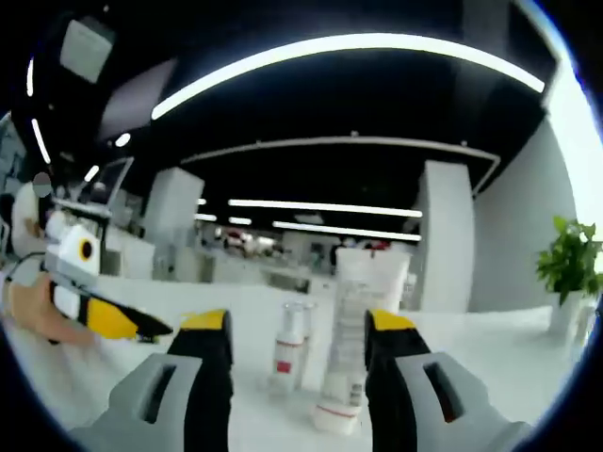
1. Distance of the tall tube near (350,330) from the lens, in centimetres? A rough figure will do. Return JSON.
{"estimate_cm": 18}
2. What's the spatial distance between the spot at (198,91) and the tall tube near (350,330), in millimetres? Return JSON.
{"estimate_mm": 2604}
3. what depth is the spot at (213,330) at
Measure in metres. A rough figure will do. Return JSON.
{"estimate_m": 0.08}
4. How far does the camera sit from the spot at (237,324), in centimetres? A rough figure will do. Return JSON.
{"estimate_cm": 41}
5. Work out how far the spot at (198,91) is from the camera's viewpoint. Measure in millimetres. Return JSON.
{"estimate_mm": 1749}
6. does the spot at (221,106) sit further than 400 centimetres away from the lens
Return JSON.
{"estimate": false}
